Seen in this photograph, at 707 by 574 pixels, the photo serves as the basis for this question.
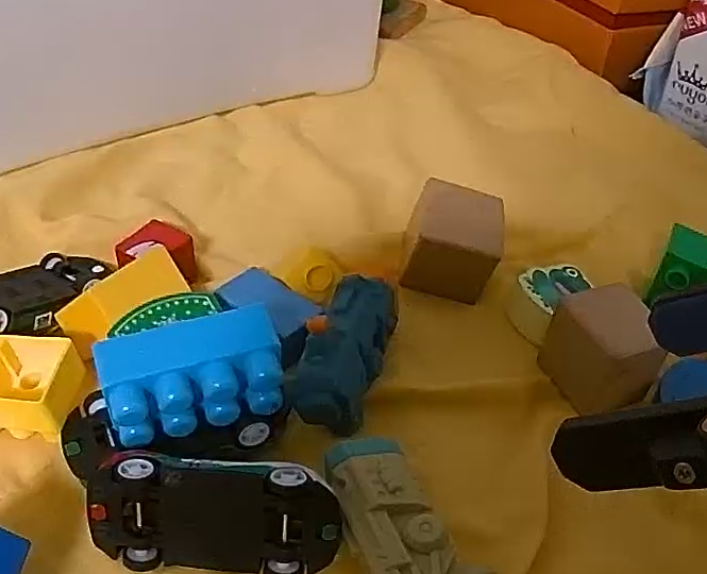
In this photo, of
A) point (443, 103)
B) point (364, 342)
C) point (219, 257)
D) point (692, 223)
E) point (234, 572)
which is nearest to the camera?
point (234, 572)

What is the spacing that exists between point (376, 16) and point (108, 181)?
0.501 ft

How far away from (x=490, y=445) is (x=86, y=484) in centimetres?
11.3

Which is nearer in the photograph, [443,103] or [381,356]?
[381,356]

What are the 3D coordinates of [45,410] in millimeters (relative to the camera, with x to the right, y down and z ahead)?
(-82, 31, 199)

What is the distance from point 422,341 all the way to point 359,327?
0.033 meters

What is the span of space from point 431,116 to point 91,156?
6.00 inches

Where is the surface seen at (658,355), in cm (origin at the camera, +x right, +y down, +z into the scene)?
(9.2, 1.8, 22.7)

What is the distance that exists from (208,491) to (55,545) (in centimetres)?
4.7

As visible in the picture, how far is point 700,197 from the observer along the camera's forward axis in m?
0.329

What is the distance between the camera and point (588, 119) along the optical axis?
372 millimetres

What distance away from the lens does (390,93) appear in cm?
38.2

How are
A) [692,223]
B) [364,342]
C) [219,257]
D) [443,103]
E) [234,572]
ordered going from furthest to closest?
[443,103] → [692,223] → [219,257] → [364,342] → [234,572]

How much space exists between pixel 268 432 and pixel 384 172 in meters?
0.152

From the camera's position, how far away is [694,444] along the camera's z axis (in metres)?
0.144

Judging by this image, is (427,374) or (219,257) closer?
(427,374)

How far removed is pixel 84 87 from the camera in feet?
1.025

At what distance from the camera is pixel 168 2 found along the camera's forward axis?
30.8cm

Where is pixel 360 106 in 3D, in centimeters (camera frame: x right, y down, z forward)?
(0.4, -8.6, 37.2)

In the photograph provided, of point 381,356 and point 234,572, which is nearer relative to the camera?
point 234,572

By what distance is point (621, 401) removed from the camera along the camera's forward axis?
0.229m

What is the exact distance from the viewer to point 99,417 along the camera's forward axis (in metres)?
0.198

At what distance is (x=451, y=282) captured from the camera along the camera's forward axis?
268mm
